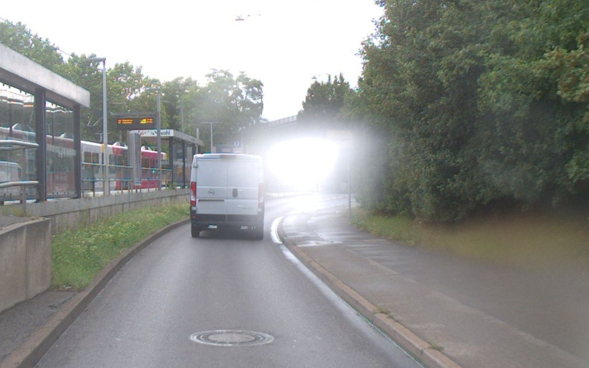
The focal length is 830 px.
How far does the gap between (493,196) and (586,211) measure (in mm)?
1964

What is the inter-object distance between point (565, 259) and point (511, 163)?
5132 mm

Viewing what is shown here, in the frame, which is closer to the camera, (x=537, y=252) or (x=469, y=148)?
(x=537, y=252)

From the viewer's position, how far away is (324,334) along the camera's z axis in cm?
850

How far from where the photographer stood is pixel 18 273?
8762 millimetres

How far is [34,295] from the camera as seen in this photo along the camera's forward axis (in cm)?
947

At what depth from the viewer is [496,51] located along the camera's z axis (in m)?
14.9

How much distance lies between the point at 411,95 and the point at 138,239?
665 cm

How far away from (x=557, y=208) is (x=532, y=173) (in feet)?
5.42

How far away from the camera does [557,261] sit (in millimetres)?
12648

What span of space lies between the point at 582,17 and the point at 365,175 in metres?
15.3

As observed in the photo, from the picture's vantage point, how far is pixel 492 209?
1845 centimetres

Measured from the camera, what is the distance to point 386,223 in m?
23.7

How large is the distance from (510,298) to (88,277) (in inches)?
210

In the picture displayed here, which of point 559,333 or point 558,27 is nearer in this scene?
point 559,333

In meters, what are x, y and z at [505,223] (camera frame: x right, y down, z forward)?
(4.52, 0.80, 18.12)

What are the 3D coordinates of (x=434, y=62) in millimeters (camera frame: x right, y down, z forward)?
(2905, -2408, 17419)

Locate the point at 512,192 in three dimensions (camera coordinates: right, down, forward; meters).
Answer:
(4.09, 0.14, 15.85)

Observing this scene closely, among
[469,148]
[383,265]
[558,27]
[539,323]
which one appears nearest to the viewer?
[539,323]

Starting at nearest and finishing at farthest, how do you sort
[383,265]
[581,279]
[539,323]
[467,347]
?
[467,347], [539,323], [581,279], [383,265]

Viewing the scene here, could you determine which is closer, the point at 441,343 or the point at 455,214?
the point at 441,343

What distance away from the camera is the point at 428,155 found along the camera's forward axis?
62.8ft

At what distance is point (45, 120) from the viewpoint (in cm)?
1759
